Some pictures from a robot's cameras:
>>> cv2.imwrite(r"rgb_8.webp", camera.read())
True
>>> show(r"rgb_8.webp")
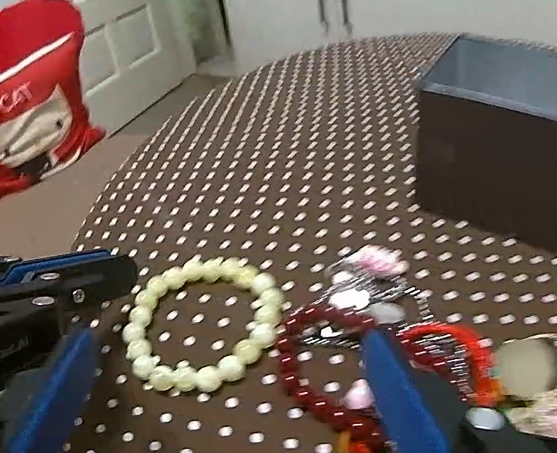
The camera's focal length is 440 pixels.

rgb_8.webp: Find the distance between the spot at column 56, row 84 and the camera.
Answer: 811 millimeters or so.
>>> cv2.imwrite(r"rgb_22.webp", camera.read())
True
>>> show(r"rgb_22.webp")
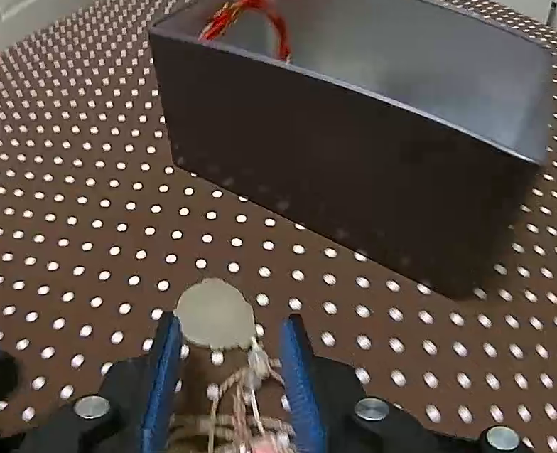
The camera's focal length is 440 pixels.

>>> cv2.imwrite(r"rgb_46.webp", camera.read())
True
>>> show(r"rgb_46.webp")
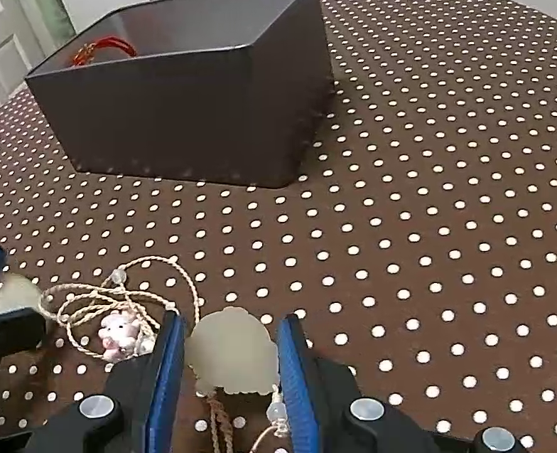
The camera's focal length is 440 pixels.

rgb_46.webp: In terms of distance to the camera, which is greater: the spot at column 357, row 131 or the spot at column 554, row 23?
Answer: I think the spot at column 554, row 23.
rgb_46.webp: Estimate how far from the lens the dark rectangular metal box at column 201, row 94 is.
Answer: Estimated at 168 millimeters.
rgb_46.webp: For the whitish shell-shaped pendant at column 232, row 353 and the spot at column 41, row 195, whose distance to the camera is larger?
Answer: The spot at column 41, row 195 lies farther out.
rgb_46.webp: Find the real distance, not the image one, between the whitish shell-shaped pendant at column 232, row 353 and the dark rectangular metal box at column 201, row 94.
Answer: That's roughly 103 millimeters.
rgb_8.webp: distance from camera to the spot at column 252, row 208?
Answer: That's 236 millimeters.
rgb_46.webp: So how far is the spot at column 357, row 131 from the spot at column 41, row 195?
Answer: That's roughly 182 millimeters.
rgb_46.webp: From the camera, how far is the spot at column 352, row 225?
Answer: Roughly 170 millimeters.
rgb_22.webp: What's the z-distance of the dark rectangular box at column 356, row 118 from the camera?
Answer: 122 millimeters from the camera.
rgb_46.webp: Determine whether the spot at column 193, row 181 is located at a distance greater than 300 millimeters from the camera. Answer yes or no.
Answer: no
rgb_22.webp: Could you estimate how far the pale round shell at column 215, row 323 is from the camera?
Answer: The camera is 144 millimeters from the pale round shell at column 215, row 323.
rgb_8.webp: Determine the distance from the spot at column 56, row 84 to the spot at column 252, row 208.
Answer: Best guess: 786 millimeters.
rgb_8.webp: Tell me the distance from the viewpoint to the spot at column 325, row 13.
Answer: Around 1053 millimeters.
